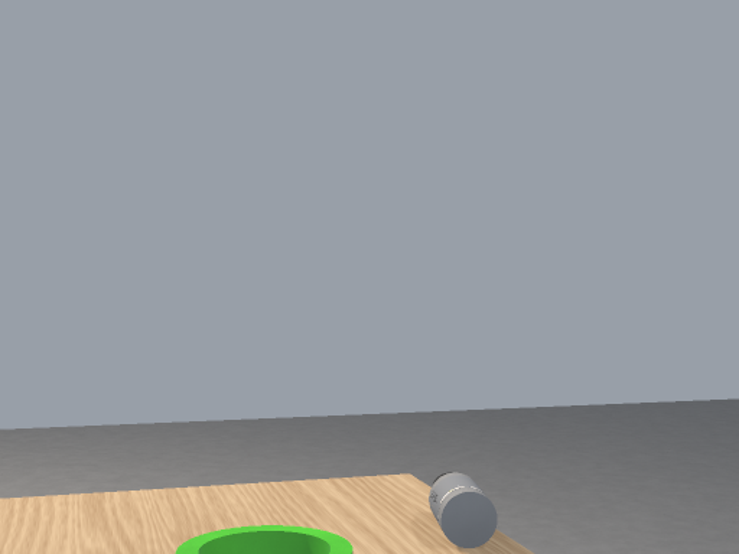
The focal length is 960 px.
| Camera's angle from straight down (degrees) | 89 deg |
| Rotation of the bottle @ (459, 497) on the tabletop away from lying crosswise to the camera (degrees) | 86 deg |
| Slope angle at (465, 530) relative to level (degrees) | 90 deg |
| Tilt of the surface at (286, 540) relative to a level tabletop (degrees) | 89 deg |
